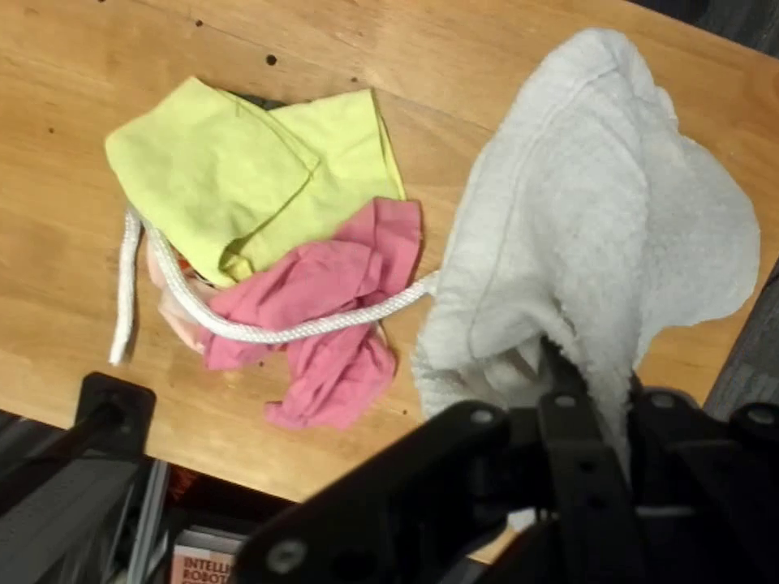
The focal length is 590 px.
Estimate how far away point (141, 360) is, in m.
0.64
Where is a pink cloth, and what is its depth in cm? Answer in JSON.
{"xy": [337, 274], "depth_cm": 50.0}
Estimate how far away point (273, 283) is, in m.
0.49
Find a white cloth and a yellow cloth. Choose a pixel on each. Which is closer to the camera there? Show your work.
White cloth: at (601, 252), depth ~ 15.2 cm
Yellow cloth: at (244, 177), depth ~ 50.7 cm
Comparison: 15.2 < 50.7
Answer: white cloth
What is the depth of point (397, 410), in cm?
64.5
